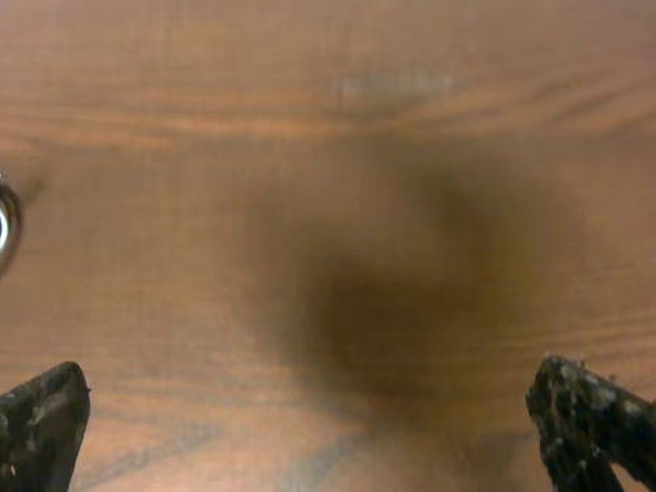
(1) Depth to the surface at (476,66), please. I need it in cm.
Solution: About 32 centimeters.
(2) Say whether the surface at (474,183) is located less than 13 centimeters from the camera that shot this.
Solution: No.
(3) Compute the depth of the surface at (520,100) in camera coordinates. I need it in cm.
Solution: About 31 centimeters.
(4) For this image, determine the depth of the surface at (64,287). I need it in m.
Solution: About 0.25 meters.
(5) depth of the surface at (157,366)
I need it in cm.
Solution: About 24 centimeters.
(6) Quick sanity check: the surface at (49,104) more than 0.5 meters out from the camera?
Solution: No.
